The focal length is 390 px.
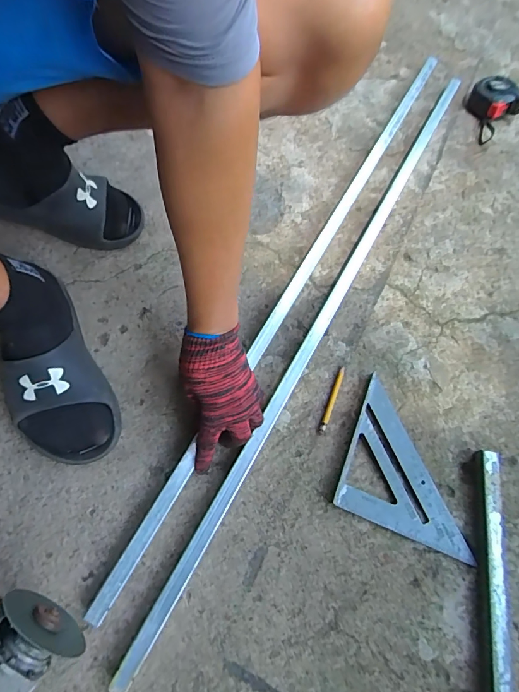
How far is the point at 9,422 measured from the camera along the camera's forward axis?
0.495 metres

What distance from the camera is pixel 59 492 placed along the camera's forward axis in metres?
0.466

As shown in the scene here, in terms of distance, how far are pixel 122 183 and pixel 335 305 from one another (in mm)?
408

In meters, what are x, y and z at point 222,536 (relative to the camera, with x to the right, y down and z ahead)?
(-0.043, 0.225, 0.454)

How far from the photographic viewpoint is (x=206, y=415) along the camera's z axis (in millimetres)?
441

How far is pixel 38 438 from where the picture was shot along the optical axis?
46.6 centimetres

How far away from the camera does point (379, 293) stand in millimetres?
586

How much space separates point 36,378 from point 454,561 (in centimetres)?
53.3

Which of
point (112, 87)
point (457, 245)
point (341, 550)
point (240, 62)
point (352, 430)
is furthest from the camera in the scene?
point (457, 245)

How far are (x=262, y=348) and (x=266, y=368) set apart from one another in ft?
0.103

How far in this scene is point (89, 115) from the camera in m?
0.430

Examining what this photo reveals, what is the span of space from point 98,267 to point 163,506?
0.359 meters

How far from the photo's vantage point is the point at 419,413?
521 mm

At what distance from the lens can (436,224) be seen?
63.5 cm

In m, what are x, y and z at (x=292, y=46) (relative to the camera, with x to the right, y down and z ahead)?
(0.026, -0.239, 0.307)

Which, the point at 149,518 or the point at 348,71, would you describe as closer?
the point at 348,71

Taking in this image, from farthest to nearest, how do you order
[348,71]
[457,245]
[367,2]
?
[457,245], [348,71], [367,2]

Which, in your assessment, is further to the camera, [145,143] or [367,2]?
[145,143]

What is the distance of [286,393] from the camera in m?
0.496

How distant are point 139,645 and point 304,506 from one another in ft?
0.735

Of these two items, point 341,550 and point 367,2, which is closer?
point 367,2

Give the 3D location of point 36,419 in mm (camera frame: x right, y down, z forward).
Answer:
(-266, 88, 461)

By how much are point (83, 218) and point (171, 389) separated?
0.280 metres
